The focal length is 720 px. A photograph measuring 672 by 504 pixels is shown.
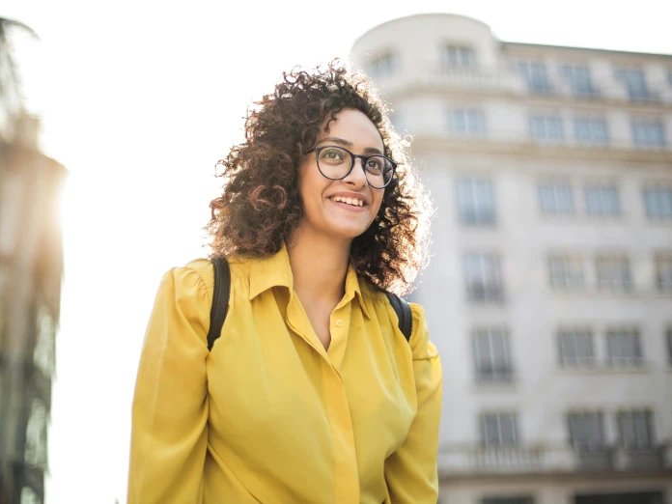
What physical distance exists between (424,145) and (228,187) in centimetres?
2397

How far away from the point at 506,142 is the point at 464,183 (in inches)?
88.1

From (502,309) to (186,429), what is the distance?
24.2 m

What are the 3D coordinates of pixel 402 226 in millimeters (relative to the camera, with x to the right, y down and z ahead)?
(257, -100, 2791)

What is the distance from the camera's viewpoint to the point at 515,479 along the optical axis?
76.2ft

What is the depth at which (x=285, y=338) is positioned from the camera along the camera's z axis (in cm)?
204

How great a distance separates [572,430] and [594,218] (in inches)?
312

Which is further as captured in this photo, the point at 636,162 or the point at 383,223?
the point at 636,162

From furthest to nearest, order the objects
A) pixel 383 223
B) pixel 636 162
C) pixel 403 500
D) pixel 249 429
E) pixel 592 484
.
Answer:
pixel 636 162 > pixel 592 484 > pixel 383 223 > pixel 403 500 > pixel 249 429

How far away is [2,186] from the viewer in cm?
2835

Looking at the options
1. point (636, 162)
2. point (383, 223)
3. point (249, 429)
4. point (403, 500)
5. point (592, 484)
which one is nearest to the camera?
point (249, 429)

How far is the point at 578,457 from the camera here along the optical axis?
2392cm

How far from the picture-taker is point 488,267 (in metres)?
25.6

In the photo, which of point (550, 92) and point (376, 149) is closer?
point (376, 149)

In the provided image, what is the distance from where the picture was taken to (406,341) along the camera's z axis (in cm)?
238

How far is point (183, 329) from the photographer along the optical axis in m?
1.96

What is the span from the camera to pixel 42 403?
28788 mm

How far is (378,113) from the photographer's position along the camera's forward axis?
8.49 ft

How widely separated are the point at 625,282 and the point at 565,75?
8.51 metres

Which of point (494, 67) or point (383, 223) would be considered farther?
point (494, 67)

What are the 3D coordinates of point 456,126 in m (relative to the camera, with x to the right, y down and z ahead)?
(4.44, -4.62, 26.51)

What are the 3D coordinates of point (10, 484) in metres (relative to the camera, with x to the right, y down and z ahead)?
(-11.82, 8.42, 25.90)

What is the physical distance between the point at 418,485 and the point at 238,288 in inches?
34.3
